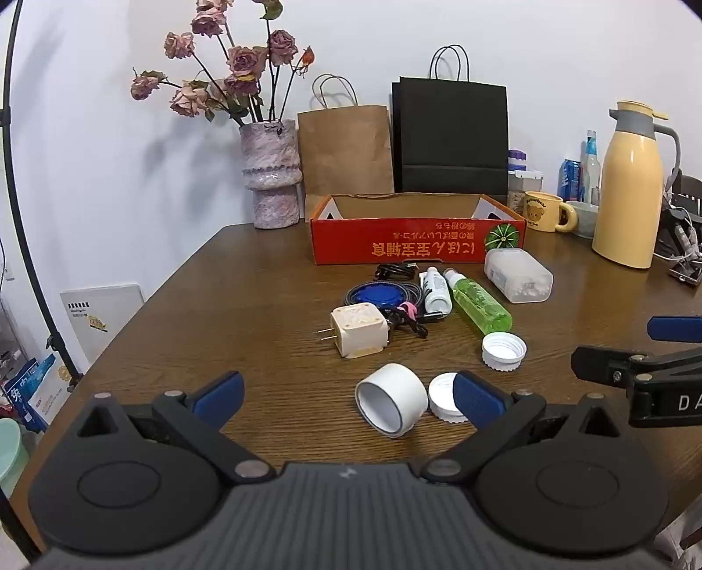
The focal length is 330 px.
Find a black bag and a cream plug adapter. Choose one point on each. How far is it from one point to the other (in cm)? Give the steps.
Black bag: pixel (452, 140), depth ≈ 63.0 cm
Cream plug adapter: pixel (358, 335), depth ≈ 28.0 cm
Gap in the image plane ≈ 42.5 cm
Depth gap = 63.0 - 28.0 = 35.0 cm
Total distance = √(gap in the image plane² + depth gap²) = √(42.5² + 35.0²) = 55.1 cm
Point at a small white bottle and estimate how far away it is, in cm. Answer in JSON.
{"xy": [436, 289], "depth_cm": 34.1}
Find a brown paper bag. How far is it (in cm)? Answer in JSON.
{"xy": [345, 148], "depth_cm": 68.0}
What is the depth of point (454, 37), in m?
0.601
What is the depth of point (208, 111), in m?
0.538
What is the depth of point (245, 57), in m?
0.452
